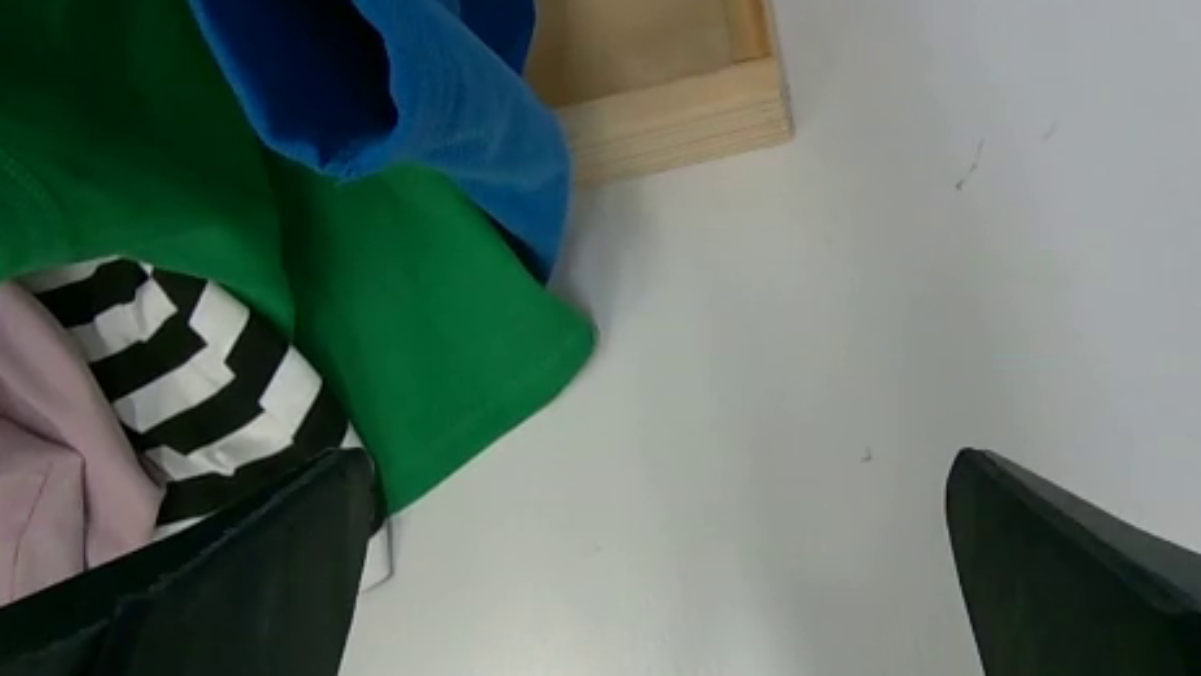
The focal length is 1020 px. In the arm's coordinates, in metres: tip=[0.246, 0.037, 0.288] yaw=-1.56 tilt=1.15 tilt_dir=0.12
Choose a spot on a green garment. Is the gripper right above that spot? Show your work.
Green garment: at (29, 105)
Spot straight below the gripper: (832, 565)
Offset right in the image ≈ -0.198 m
Offset up in the image ≈ 0.120 m
Image right, in the arm's axes = (cos(yaw), sin(yaw)) = (cos(-1.56), sin(-1.56)) = (0.011, -1.000)
Image up, in the arm's axes = (-sin(yaw), cos(yaw)) = (1.000, 0.011)
Move = offset right · image right + offset up · image up = -0.198 · (0.011, -1.000) + 0.120 · (1.000, 0.011) = (0.118, 0.199) m
New position = tip + move = (0.246, 0.037) + (0.118, 0.199) = (0.364, 0.236) m
Distance to move = √(0.118² + 0.199²) = 0.231 m
Lined up (within 0.02 m)? 0.231 ≥ 0.02, so no
